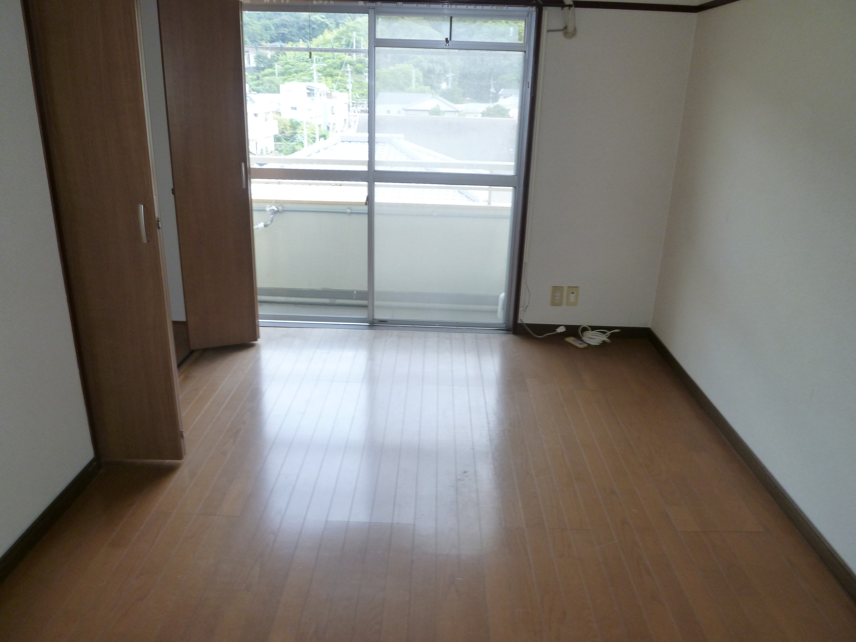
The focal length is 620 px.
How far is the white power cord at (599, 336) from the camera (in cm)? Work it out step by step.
Edge pixels: (579, 326), (619, 331)
Real size ≈ 23.8 cm
Size in the image = sqrt((619 - 579)^2 + (331 - 326)^2) = 40 px
Distance = focal length * real size / size in the image = 620 * 23.8 / 40 = 368.9 cm
